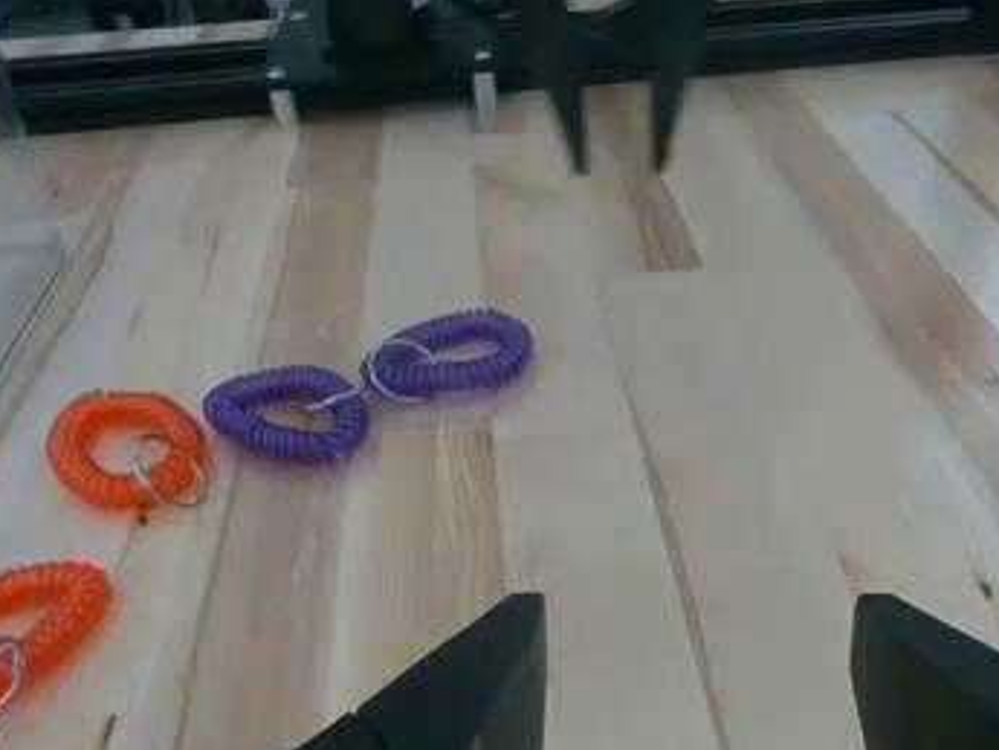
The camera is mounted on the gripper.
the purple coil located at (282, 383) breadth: 0.053 m
